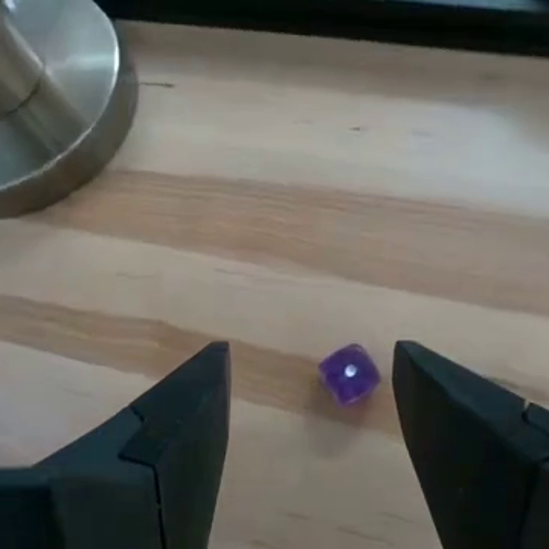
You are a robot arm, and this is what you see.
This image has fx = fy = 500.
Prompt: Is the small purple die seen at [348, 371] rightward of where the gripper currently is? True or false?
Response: true

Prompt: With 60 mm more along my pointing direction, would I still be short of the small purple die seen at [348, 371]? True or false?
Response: false

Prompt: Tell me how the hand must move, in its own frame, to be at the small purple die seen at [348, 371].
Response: 11 mm to the right, 21 mm down, 29 mm forward

